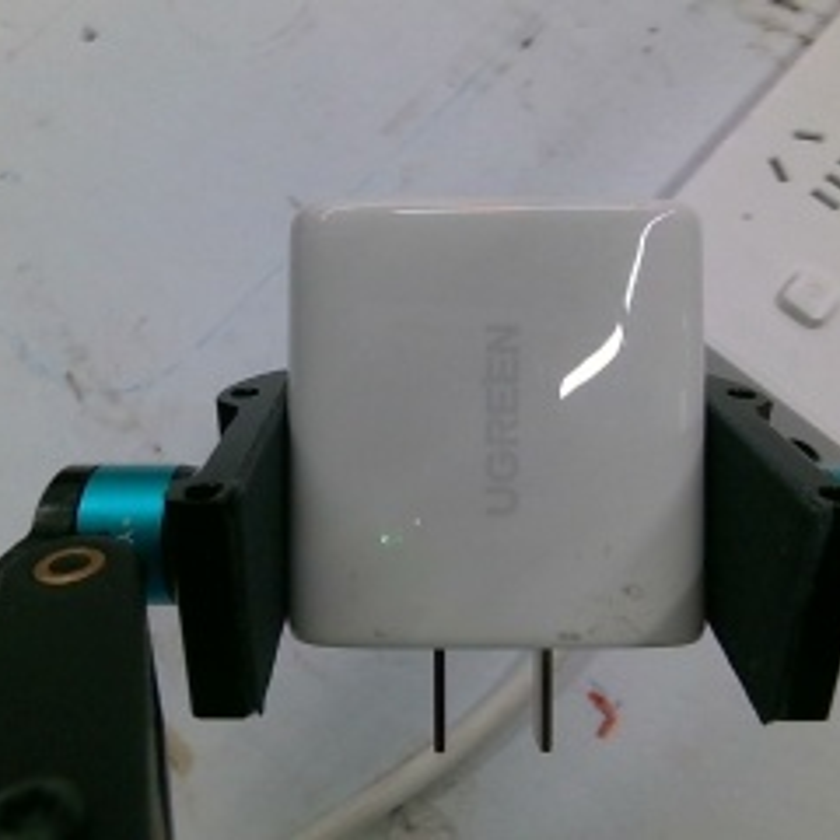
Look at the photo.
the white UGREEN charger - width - 5 cm
